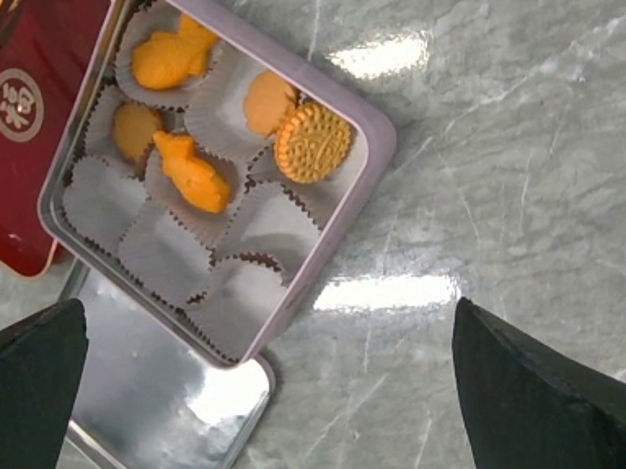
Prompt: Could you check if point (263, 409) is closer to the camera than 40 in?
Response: yes

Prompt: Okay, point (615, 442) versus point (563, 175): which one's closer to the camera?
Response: point (615, 442)

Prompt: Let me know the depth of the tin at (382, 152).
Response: about 14.0 in

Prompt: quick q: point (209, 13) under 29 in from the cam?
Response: yes

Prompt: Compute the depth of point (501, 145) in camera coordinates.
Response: about 14.3 in

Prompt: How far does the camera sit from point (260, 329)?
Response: about 16.8 in

